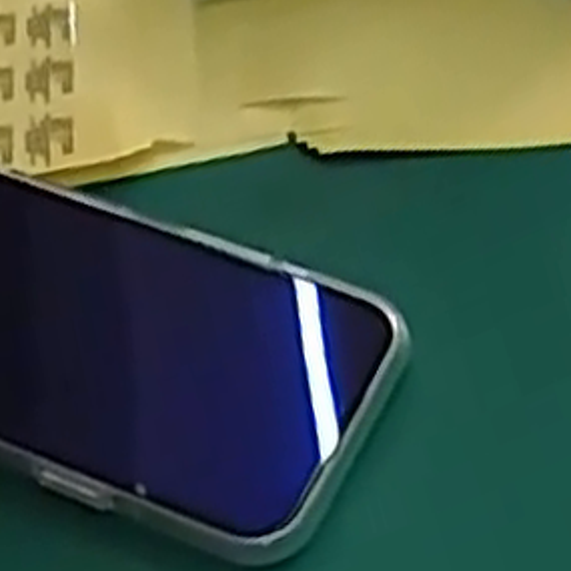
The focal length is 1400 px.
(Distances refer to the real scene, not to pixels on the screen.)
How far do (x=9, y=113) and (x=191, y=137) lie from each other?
5.2 cm

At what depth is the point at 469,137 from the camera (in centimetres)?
38.9

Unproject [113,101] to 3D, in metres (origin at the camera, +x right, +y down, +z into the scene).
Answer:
(-0.049, -0.053, 0.407)

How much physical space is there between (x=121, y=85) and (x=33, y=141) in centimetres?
3.2

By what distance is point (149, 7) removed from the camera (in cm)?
43.6

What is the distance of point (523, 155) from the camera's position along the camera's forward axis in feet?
1.256

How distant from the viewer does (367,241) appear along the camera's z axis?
369mm

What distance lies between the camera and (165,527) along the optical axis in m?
0.320

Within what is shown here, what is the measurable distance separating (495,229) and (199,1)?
126mm

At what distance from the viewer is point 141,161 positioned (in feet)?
1.302

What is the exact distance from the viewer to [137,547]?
324 millimetres

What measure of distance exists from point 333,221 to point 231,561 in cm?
10.2

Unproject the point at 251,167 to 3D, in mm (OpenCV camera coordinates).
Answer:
(-9, -33, 395)

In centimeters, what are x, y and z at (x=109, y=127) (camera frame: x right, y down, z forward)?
(-4.9, -4.5, 40.1)

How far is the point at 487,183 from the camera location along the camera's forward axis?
379 millimetres

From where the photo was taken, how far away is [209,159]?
40.1 centimetres

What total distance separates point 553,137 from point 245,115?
0.089 meters

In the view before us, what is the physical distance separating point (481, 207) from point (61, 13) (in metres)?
0.143
